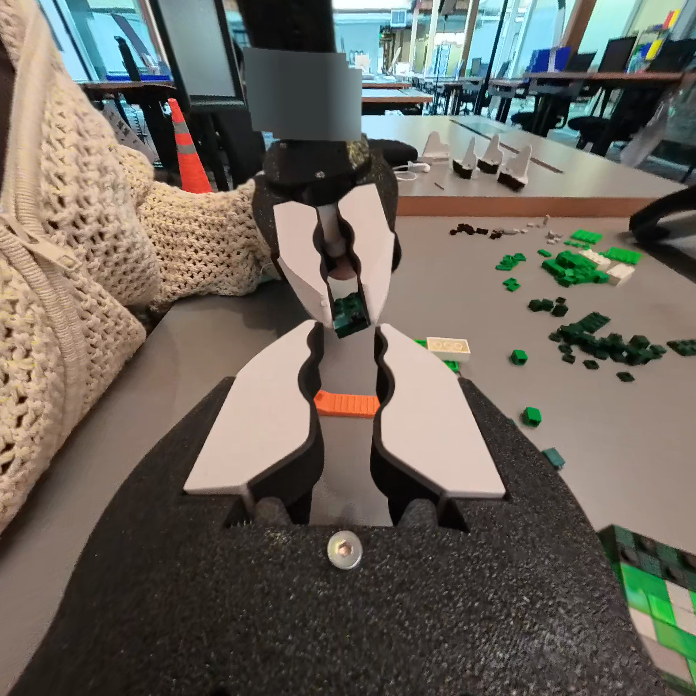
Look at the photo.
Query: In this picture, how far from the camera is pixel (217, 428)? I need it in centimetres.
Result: Around 7.6 centimetres.
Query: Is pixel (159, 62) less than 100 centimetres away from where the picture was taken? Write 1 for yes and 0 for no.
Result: 0
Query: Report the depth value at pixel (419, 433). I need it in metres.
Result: Its depth is about 0.075 metres.
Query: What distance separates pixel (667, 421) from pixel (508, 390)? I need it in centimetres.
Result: Just about 10.1 centimetres.
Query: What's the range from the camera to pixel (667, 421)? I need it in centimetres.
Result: It's roughly 19.9 centimetres from the lens.
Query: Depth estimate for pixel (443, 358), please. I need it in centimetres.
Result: I'd say 22.9 centimetres.
